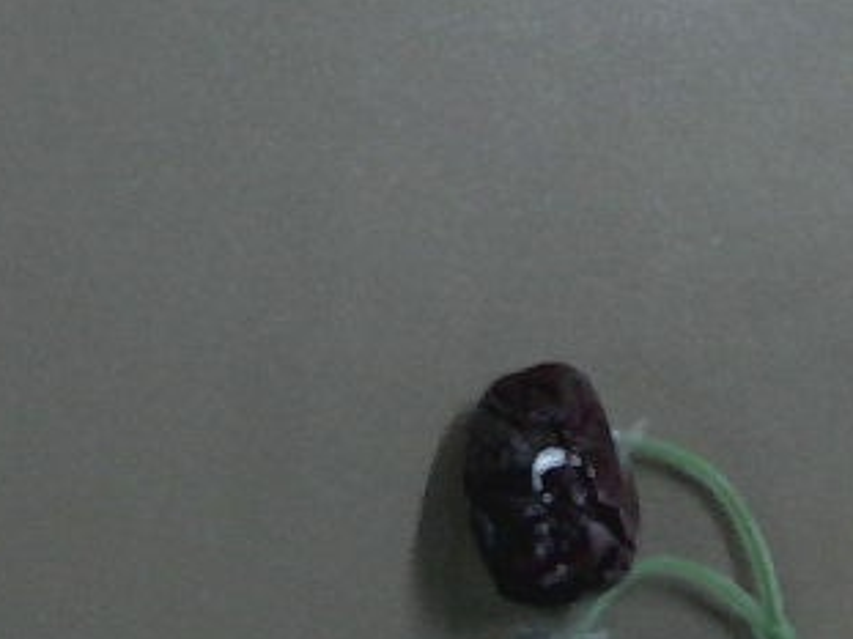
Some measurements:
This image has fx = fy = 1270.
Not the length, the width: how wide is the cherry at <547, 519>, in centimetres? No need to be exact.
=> 2 centimetres
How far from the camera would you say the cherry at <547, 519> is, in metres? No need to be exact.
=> 0.15 metres
